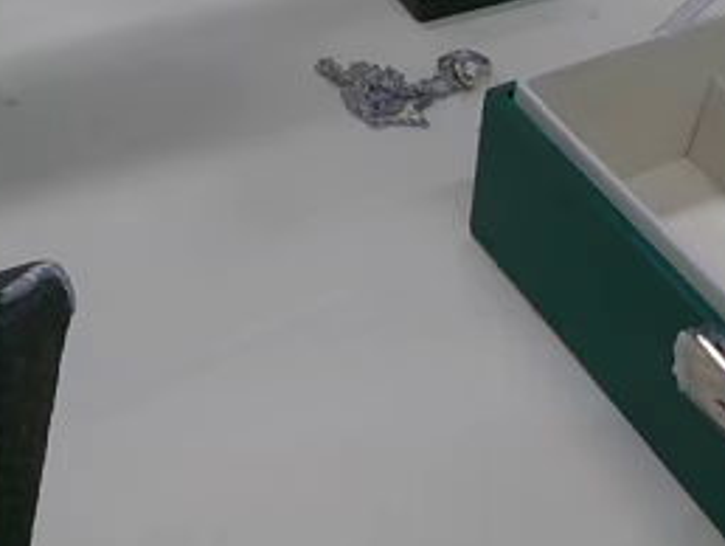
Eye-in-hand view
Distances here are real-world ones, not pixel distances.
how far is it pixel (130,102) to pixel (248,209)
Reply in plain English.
The segment joining pixel (130,102) and pixel (248,209) has a length of 0.072 meters.
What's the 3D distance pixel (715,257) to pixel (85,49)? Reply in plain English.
Measured point to point, pixel (715,257) and pixel (85,49) are 0.239 meters apart.
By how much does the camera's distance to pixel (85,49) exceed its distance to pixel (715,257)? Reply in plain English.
Compared with pixel (715,257), pixel (85,49) is farther from the lens by 0.076 meters.
